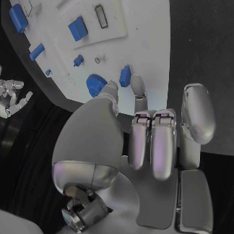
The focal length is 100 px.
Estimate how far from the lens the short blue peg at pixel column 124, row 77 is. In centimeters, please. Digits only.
13.9

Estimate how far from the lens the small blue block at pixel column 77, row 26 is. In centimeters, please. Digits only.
10.0

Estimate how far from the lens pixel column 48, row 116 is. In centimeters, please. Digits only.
93.2

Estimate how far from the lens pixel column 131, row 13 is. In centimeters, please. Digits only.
8.3

